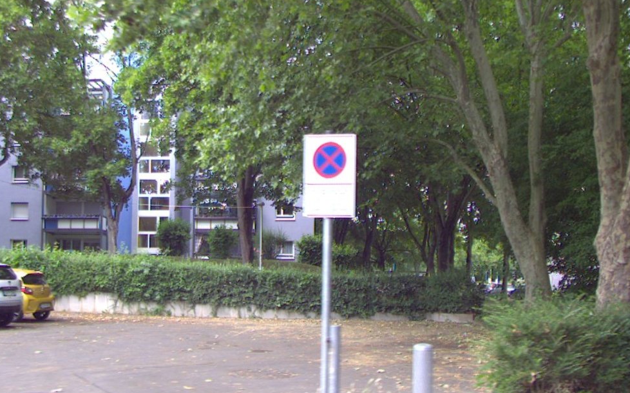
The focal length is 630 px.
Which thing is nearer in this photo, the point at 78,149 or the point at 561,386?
the point at 561,386

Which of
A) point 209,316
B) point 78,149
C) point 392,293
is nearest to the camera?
point 209,316

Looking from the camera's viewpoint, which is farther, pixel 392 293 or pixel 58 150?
pixel 58 150

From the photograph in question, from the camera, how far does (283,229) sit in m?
45.3

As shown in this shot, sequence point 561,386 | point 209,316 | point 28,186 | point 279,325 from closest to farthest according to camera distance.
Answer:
1. point 561,386
2. point 279,325
3. point 209,316
4. point 28,186

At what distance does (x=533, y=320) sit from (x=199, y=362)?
5009 mm

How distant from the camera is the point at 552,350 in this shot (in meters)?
6.75

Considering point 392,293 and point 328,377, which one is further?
point 392,293

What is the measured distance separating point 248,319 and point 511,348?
12.4 m

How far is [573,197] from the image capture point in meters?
17.0

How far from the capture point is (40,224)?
43826 millimetres

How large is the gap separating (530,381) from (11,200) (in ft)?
149

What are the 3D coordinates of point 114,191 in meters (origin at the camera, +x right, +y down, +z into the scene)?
(-10.69, -0.30, 32.90)

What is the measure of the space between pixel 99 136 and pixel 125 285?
934 cm

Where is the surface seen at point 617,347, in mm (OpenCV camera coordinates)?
(3135, 1557, 7114)

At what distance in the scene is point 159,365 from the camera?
899 cm

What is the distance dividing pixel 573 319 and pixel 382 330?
8.29 meters

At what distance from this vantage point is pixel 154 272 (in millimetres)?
20888

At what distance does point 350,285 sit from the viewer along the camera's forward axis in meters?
20.5

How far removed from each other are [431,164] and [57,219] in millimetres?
32113

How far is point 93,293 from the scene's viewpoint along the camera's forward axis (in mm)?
21230

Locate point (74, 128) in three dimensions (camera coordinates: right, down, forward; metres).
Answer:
(-10.87, -3.01, 27.90)

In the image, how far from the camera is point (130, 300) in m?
21.1
